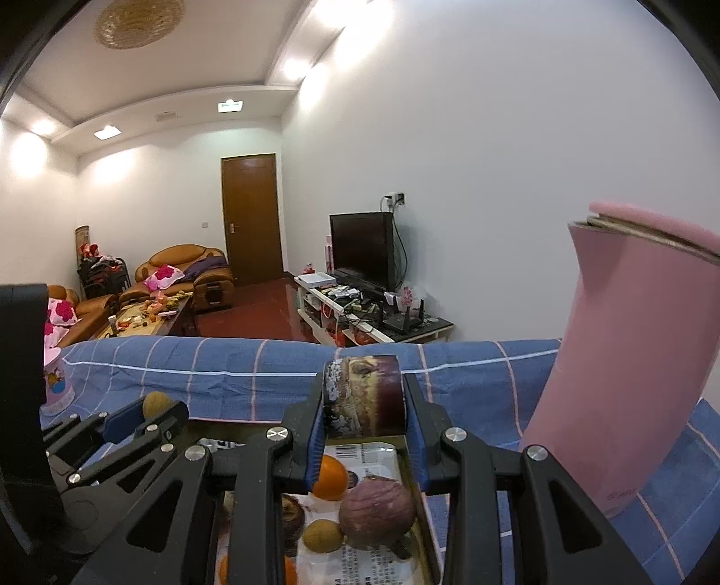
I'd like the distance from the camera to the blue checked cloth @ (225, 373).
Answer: around 28.0 cm
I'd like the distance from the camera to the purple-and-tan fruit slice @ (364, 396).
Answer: around 9.6 cm
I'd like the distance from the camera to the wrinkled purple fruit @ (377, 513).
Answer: around 12.9 cm
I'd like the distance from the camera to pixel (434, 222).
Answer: around 132.7 cm
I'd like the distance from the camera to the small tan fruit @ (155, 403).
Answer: around 13.9 cm
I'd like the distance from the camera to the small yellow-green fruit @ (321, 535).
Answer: around 13.1 cm
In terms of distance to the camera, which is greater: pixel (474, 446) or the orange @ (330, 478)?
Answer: the orange @ (330, 478)
